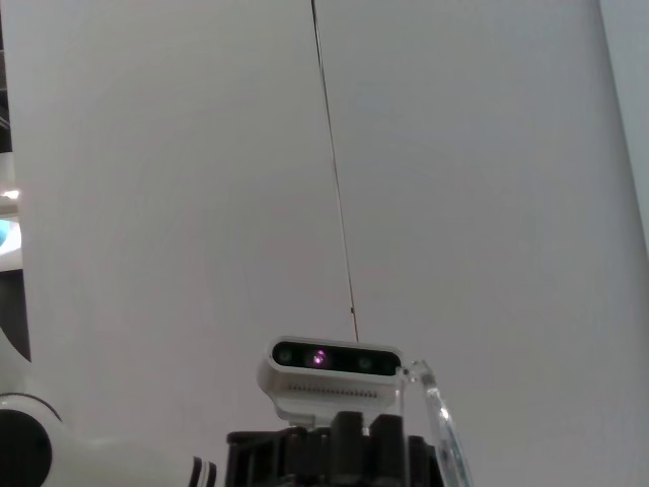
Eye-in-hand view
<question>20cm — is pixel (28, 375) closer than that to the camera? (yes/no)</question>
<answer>No</answer>
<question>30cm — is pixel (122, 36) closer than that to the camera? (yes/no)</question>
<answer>No</answer>
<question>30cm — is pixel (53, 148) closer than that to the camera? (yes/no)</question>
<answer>No</answer>
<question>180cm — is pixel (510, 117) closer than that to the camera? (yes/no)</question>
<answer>Yes</answer>
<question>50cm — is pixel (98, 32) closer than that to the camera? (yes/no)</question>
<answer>No</answer>
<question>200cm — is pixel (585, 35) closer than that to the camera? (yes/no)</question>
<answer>Yes</answer>
